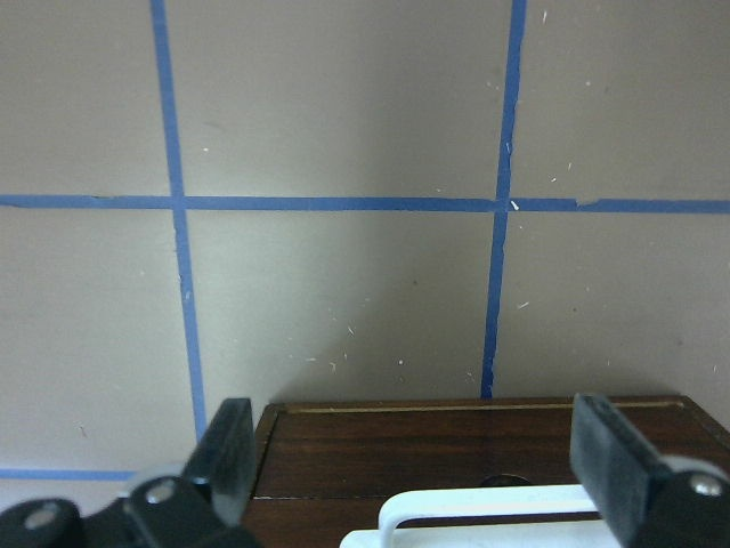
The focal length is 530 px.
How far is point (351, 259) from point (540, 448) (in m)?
0.192

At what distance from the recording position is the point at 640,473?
10.6 centimetres

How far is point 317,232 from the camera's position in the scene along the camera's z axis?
1.318ft

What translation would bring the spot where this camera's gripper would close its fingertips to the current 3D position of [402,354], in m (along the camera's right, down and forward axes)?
(0.011, 0.027, 0.270)

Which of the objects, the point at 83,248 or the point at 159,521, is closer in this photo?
the point at 159,521

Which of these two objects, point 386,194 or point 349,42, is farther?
point 386,194

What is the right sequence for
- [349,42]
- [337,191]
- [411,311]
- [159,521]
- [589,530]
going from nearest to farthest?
[159,521], [589,530], [349,42], [337,191], [411,311]

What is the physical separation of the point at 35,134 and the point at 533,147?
359 mm

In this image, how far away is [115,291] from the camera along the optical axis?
0.417m

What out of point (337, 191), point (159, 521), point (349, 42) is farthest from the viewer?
point (337, 191)

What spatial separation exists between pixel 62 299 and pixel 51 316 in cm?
1.8

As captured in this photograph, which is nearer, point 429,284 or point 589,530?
point 589,530

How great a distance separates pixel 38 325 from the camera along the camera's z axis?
0.426m

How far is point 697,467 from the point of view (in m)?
0.353

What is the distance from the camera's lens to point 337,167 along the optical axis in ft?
1.272

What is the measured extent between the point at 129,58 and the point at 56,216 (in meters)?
0.131

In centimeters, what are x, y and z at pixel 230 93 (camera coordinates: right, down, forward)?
(-10.1, -12.6, 37.4)

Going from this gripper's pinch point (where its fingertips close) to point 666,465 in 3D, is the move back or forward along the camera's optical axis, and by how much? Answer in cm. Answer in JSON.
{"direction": "back", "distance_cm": 5.2}

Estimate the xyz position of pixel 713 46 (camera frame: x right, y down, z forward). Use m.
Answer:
(0.231, -0.154, 0.361)

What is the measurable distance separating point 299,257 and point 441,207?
0.374 ft

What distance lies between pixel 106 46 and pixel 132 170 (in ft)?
0.279

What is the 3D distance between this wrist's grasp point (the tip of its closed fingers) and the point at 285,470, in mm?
228

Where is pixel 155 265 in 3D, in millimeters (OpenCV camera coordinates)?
(-168, -5, 411)

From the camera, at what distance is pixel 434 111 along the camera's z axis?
376 millimetres

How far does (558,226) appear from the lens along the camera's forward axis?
0.398 metres

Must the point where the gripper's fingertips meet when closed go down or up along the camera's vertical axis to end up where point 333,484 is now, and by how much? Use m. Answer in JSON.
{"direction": "down", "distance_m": 0.097}

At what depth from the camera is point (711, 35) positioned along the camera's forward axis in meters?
0.359
